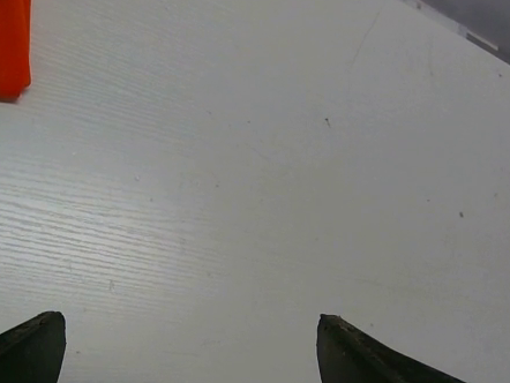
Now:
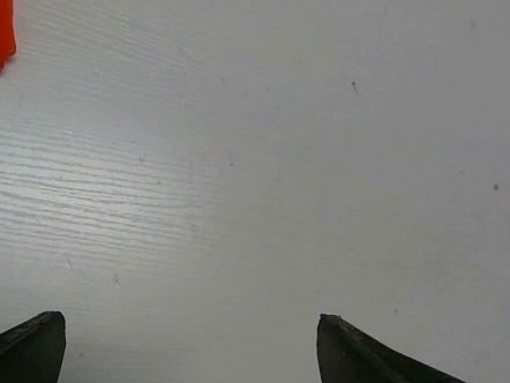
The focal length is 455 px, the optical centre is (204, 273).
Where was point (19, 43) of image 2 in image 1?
[33, 76]
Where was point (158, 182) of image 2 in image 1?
[151, 199]
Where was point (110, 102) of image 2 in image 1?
[110, 128]
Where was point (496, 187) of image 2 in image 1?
[462, 215]
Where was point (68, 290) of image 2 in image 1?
[68, 292]
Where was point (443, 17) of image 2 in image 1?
[406, 65]
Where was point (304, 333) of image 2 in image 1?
[285, 342]
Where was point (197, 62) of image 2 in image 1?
[187, 97]
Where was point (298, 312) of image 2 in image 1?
[279, 321]
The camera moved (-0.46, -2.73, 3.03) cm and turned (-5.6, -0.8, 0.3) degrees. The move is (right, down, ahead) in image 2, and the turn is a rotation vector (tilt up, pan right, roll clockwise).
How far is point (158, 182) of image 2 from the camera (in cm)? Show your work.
Match in image 1: (151, 199)
Lens distortion: small
Without the rotation = (151, 199) rotated by (5.6, 0.8, -0.3) degrees = (156, 153)
Parallax in y = 153 - 182 = -29 px
Pixels from centre = 153 - 273 = -120 px
Depth = (focal length * move down - pixels from centre * move ahead) / parallax = (455 * (-2.73) - (-120) * 3.03) / (-29) = (-1242.15 - (-363.6)) / (-29) = -878.55 / (-29) = 30.3 cm
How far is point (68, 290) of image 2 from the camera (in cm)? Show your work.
Match in image 1: (68, 292)
Lens distortion: small
Without the rotation = (68, 292) rotated by (5.6, 0.8, -0.3) degrees = (75, 248)
Parallax in y = 248 - 290 = -42 px
Pixels from centre = 248 - 273 = -25 px
Depth = (focal length * move down - pixels from centre * move ahead) / parallax = (455 * (-2.73) - (-25) * 3.03) / (-42) = (-1242.15 - (-75.75)) / (-42) = -1166.4 / (-42) = 27.8 cm
